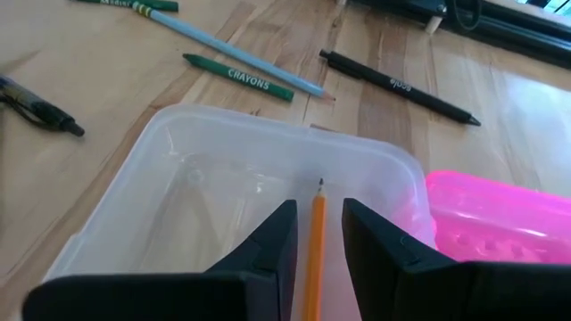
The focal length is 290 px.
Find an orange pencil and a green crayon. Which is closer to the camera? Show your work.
Orange pencil: pixel (312, 302), depth: about 12.9 cm
Green crayon: pixel (199, 61), depth: about 21.2 cm
Comparison: 12.9 < 21.2
Closer: orange pencil
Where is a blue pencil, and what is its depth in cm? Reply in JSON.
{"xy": [274, 69], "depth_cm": 22.5}
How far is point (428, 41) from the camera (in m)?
0.310
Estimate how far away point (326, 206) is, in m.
0.155
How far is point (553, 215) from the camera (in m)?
0.164
